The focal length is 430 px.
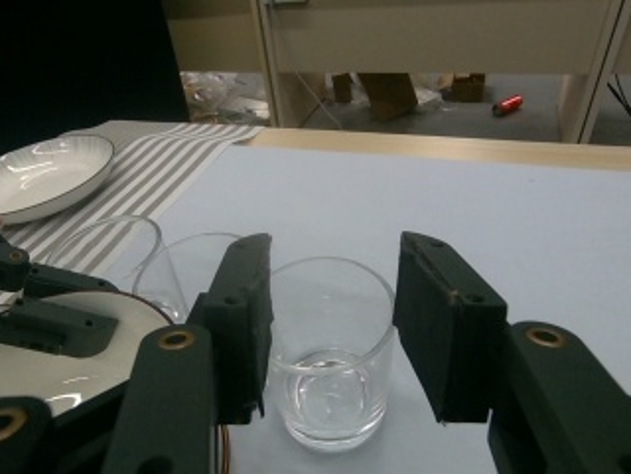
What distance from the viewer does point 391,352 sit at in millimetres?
202

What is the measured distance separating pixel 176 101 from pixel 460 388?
1.662 m

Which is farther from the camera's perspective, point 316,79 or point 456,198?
point 316,79

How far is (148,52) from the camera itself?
1377 millimetres

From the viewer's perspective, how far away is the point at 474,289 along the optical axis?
0.249 feet

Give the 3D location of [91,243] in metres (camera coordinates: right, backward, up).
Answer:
(-0.158, -0.296, -0.005)

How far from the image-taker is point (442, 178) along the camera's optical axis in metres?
0.440

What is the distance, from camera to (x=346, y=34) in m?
1.633

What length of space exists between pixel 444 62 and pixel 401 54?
0.527ft

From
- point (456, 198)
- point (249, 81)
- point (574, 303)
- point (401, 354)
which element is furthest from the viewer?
point (249, 81)

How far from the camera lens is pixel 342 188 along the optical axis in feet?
1.460

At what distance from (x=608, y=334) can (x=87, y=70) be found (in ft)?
4.290

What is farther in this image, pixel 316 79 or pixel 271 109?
pixel 316 79

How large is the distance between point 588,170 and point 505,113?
1792 mm

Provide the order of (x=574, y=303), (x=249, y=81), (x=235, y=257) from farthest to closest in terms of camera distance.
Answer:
1. (x=249, y=81)
2. (x=574, y=303)
3. (x=235, y=257)

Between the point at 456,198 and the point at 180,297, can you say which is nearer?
the point at 180,297

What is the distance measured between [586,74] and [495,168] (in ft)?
4.446

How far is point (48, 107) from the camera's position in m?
1.063

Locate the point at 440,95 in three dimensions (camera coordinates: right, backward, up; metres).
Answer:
(0.622, -2.167, 0.704)

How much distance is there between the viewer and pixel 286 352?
0.265 metres

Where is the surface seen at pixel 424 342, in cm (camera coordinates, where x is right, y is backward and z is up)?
(2.1, -8.5, -2.1)

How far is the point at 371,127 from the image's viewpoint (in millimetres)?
2060

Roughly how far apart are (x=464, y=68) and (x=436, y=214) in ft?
4.579
